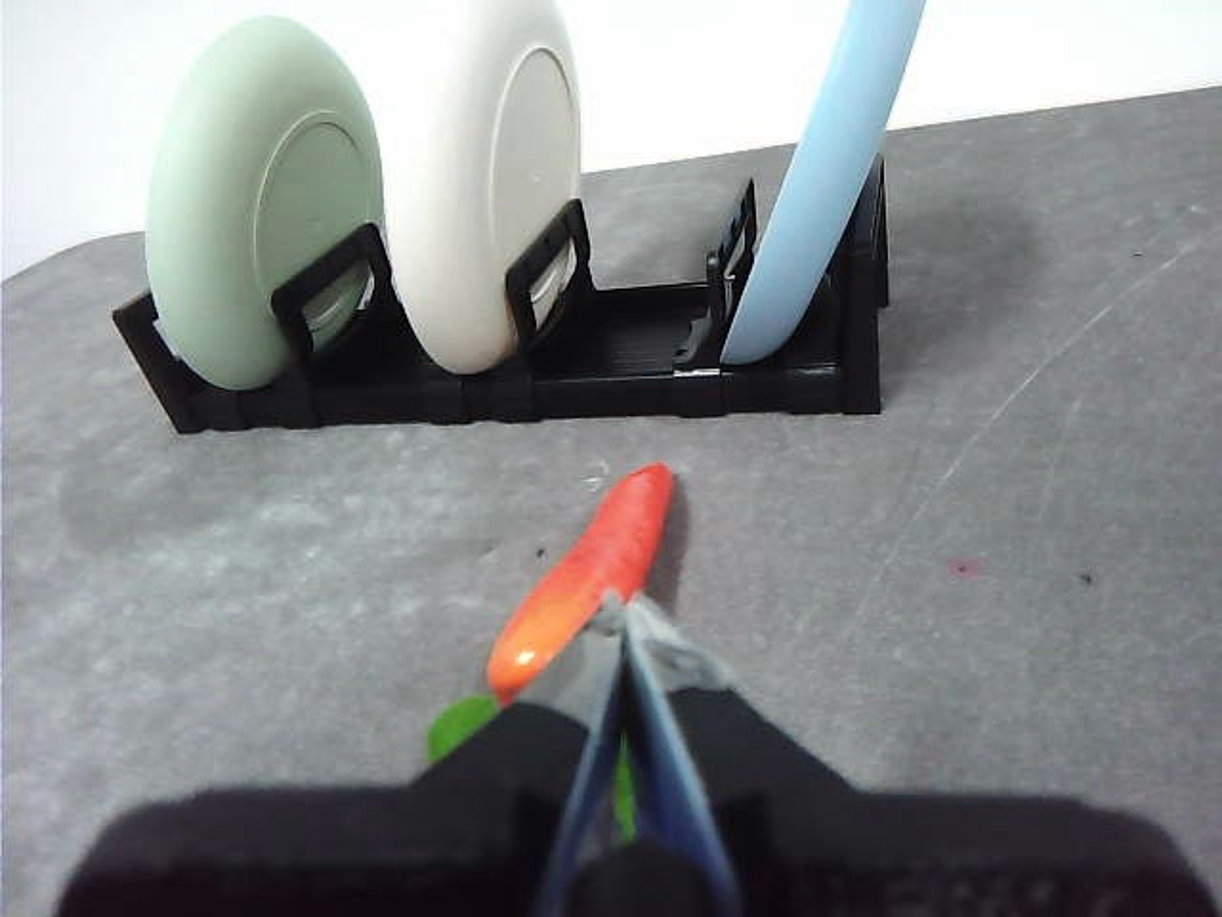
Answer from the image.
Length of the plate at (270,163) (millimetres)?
168 millimetres

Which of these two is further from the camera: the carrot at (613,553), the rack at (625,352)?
the rack

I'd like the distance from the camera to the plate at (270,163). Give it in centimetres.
41.6 centimetres

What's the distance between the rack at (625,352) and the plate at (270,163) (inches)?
7.8 inches

